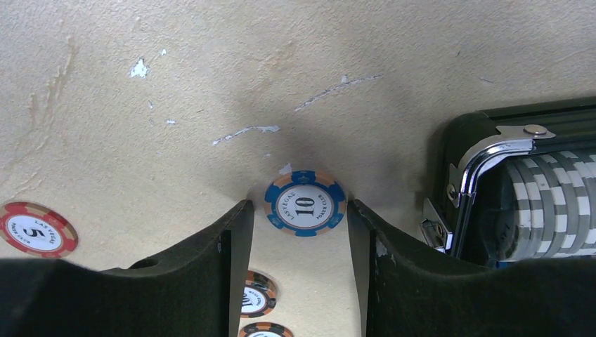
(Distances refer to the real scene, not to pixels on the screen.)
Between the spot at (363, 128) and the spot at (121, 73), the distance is 98 millimetres.
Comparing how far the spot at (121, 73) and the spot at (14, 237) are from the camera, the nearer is the spot at (121, 73).
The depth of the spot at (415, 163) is 137 millimetres.
